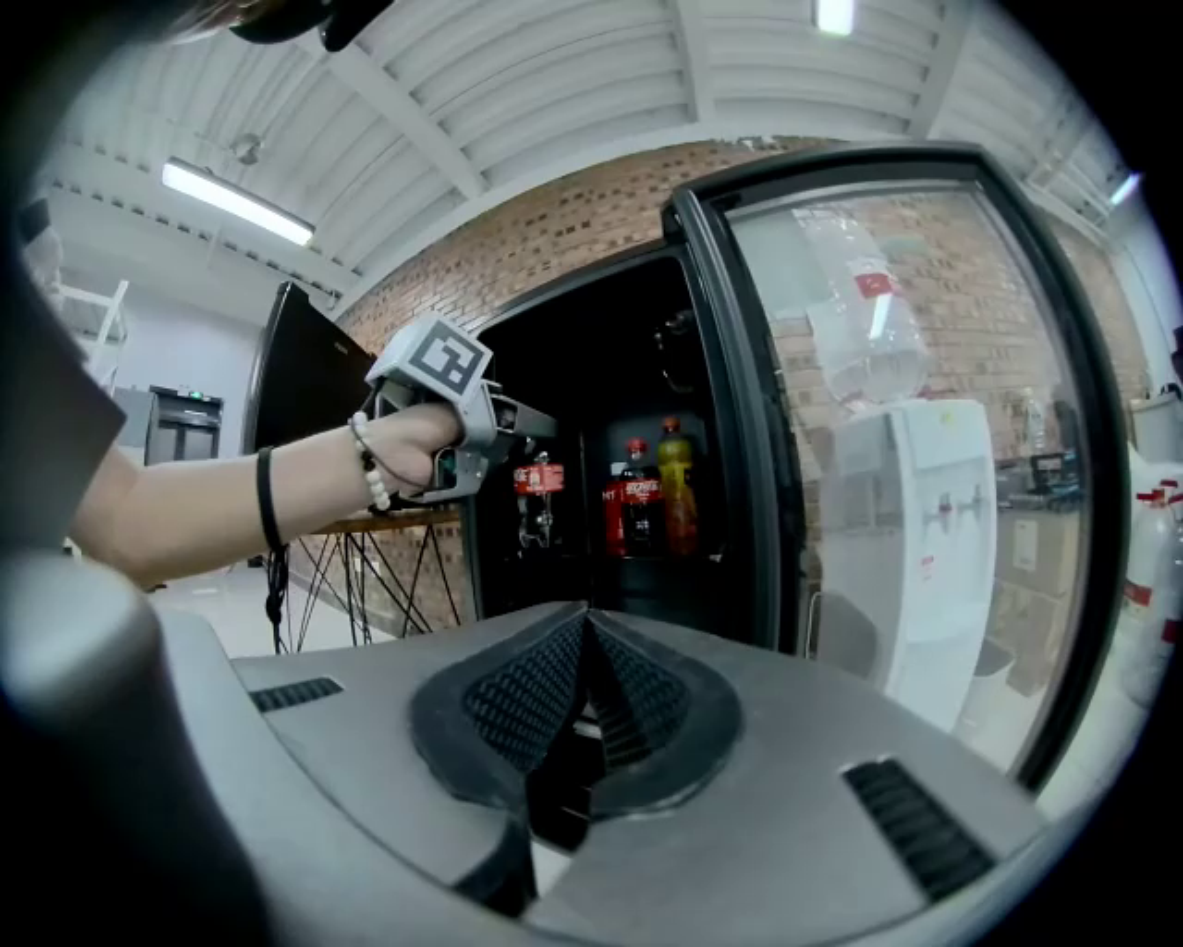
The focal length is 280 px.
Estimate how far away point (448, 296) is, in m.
1.415
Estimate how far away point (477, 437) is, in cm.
24.1
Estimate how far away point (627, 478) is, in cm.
43.5
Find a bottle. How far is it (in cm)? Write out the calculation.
Pixel: (642, 504)
Endpoints: (640, 438), (644, 553)
Size in the image = √((644 - 640)² + (553 - 438)²) = 115 px
Physical size ≈ 17.8 cm
Depth = focal length × physical size / size in the image = 280 × 17.8 / 115 = 43.3 cm
